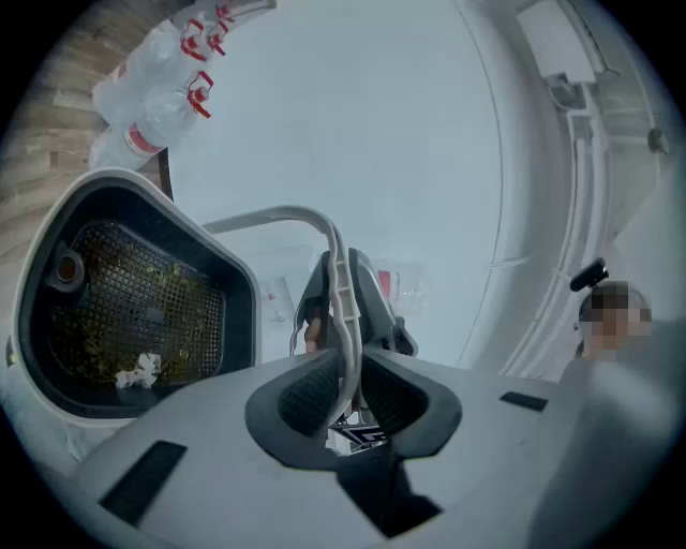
<question>the point at (278, 373) vs the point at (379, 325), which is further away</question>
<answer>the point at (379, 325)</answer>
<question>Given the point at (353, 256) and the point at (466, 178), return the one closer to the camera.</question>
<answer>the point at (353, 256)</answer>
<question>The point at (489, 332) and the point at (353, 256): distance?</question>
<answer>1968 mm</answer>
<question>What's the depth of the point at (355, 236) in this frame?</question>
<answer>801 mm</answer>
<question>For the point at (489, 332) and the point at (440, 297), whose distance to the camera is larger?</question>
<answer>the point at (489, 332)</answer>
<question>In three-dimensional space, how far apart are the point at (466, 178) and the point at (440, 297)?</question>
<answer>773 mm</answer>
<question>need distance the point at (355, 236) to the point at (379, 325)</question>
<answer>687 mm</answer>
